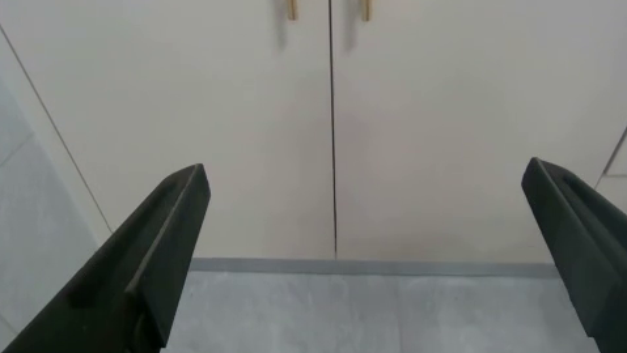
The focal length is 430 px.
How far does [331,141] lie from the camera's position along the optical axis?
55.5 cm

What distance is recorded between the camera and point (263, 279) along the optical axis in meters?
0.786

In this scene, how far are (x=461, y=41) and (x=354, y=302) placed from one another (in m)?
0.479

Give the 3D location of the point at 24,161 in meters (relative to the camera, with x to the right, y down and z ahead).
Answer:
(-0.375, -0.019, 0.565)

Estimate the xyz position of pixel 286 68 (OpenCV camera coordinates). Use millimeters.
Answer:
(-30, -123, 492)

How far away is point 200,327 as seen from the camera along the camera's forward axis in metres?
0.726

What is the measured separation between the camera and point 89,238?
0.695 meters

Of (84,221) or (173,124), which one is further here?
(84,221)

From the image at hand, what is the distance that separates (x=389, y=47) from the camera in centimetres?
47.1

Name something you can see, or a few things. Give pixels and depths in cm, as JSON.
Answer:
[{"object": "double cabinet doors", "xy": [331, 110], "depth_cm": 52.7}]

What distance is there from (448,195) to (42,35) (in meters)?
0.542

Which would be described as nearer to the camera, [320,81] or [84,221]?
[320,81]

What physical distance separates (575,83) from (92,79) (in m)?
0.572

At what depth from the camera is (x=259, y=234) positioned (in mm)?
671

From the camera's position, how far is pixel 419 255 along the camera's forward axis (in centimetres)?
69.3

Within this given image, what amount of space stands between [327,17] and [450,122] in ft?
0.663

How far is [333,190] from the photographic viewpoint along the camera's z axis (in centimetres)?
60.9

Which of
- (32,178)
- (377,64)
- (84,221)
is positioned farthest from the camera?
(84,221)
